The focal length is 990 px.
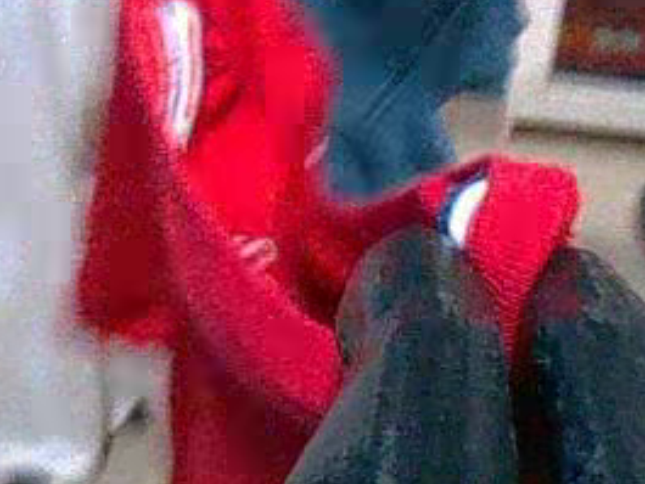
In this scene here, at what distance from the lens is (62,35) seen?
0.724 m

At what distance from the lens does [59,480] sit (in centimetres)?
105.8

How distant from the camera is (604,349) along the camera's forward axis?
0.240ft

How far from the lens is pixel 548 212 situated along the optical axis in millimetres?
94

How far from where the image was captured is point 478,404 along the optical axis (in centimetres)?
6.8

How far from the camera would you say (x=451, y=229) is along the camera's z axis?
0.090 meters

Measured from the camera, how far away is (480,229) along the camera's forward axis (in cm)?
9.1

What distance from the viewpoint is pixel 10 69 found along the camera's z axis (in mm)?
729

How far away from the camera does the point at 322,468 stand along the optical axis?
0.215 ft

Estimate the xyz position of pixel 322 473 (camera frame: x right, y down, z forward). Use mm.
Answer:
(0, 15, 65)

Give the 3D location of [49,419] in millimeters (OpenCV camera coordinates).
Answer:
(-266, 173, 1009)

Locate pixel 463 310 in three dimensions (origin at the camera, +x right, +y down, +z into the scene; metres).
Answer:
(0.011, 0.005, 0.078)
